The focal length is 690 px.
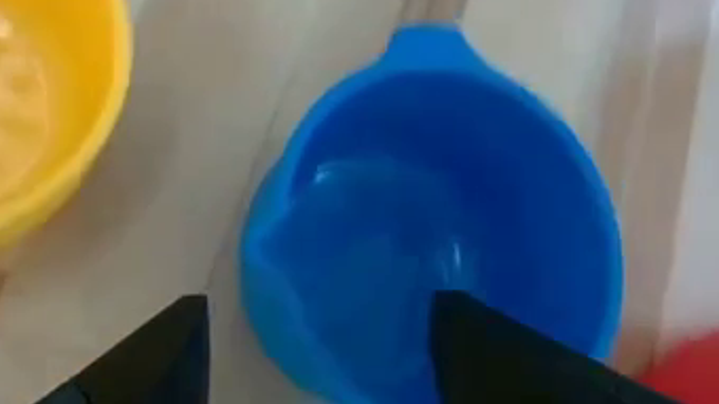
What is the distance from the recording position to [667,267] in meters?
0.22

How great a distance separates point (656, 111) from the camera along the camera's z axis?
232mm

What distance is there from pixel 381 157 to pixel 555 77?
0.232 feet

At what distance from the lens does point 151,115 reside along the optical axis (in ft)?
0.54

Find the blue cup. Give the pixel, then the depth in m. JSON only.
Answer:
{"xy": [440, 263], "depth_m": 0.184}

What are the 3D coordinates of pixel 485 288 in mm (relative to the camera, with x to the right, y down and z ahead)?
(31, 22, 181)

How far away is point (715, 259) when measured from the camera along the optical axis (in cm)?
22.7

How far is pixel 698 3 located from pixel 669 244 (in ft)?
0.29

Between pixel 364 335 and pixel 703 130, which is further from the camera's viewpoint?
pixel 703 130

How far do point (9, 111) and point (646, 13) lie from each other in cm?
20.0

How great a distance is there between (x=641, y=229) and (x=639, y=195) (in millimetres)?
11

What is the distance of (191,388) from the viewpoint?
3.34 inches

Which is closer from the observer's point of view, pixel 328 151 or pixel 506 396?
pixel 506 396

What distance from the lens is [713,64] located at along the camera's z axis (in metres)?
0.25

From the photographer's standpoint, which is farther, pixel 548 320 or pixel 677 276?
pixel 677 276

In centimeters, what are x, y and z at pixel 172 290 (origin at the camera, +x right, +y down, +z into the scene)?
(-4.4, 2.1, 15.7)

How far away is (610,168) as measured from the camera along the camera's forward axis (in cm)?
21.8

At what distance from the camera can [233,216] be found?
16.7 centimetres
